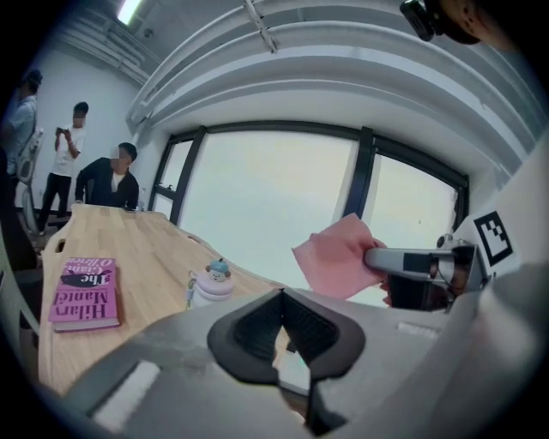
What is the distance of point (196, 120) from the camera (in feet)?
3.487

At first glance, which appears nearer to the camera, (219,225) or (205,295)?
(205,295)

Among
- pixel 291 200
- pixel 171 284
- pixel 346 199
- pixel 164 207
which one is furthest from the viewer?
pixel 164 207

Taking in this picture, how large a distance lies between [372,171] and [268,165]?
756 mm

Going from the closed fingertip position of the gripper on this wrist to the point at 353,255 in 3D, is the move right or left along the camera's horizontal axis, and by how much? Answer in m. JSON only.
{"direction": "right", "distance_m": 0.087}

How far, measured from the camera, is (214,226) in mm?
1172

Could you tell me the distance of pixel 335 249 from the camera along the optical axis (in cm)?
15.1

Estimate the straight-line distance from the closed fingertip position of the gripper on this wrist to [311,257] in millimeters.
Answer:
60

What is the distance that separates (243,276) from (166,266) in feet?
1.015

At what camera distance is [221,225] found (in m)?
1.136

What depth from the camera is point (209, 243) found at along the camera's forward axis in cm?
118.8

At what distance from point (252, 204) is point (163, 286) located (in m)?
0.824

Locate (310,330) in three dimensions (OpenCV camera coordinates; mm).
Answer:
(21, 70, 68)

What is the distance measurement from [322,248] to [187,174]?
5.496 feet

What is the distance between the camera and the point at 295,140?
91.9 cm

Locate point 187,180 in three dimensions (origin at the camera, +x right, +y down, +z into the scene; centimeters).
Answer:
(-105.0, -49.6, 128.6)

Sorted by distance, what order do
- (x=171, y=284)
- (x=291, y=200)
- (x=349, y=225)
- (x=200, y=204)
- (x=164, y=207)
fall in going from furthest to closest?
(x=164, y=207)
(x=200, y=204)
(x=291, y=200)
(x=171, y=284)
(x=349, y=225)

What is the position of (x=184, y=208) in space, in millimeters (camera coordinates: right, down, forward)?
(-1116, -170, 1340)

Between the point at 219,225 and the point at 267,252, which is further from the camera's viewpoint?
the point at 219,225

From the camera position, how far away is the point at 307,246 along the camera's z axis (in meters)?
0.162

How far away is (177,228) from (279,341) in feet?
3.009

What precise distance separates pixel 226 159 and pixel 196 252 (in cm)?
96.7

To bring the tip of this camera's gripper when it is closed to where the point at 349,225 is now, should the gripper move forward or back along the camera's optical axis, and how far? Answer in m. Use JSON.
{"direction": "forward", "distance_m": 0.046}

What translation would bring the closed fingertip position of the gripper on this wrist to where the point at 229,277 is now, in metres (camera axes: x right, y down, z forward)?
(-0.091, 0.040, 0.095)

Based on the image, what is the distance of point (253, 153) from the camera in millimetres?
1044

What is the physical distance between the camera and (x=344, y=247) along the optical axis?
0.486 feet

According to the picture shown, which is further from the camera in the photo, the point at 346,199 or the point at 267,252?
the point at 267,252
